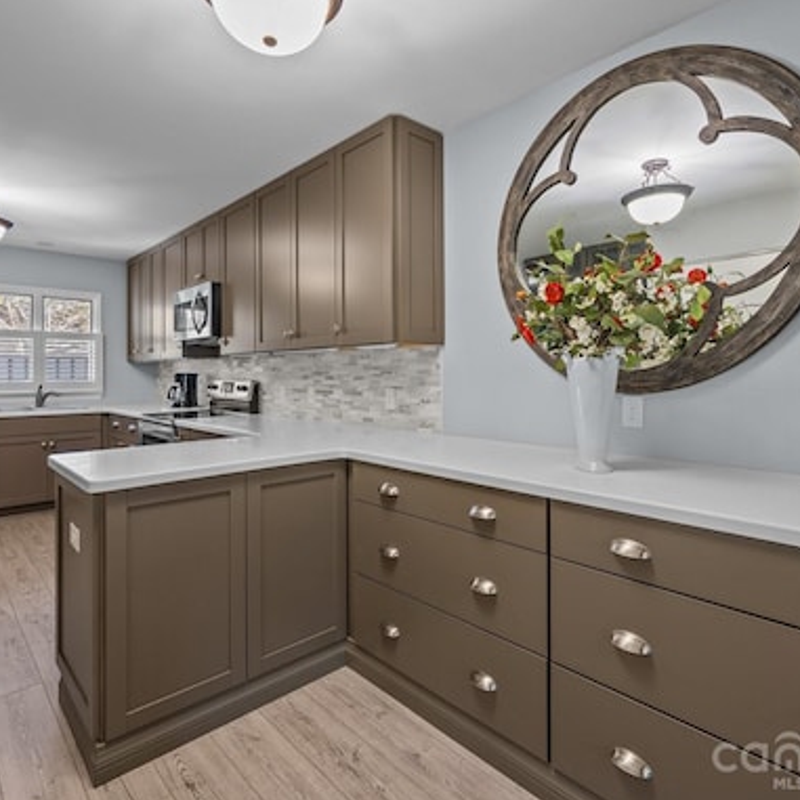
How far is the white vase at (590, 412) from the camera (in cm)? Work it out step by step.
Edges: (593, 357), (593, 472)
Physical size: about 37.0 cm
Size in the image = 472 - 357 = 115 px
Focal length: about 510 px
Distance = focal length * physical size / size in the image = 510 * 37.0 / 115 = 164.1 cm
